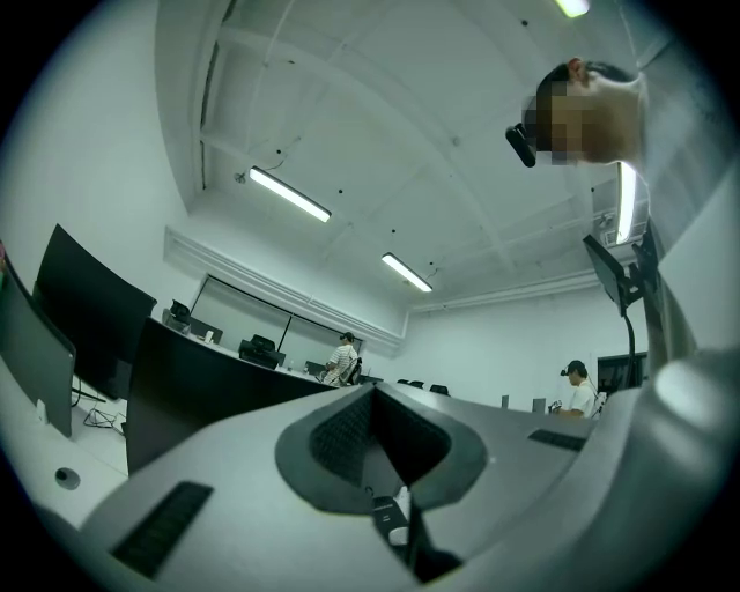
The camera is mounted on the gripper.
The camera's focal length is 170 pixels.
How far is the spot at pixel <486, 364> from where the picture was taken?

9.0 feet

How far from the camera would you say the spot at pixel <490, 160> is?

4.8 feet

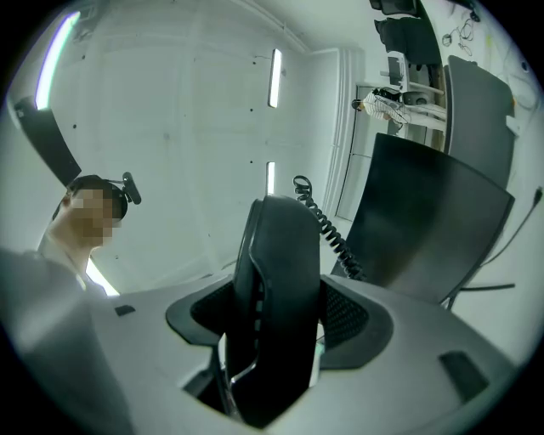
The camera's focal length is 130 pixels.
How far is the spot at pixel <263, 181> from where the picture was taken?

10.3 feet

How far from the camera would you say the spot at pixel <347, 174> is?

10.0 feet

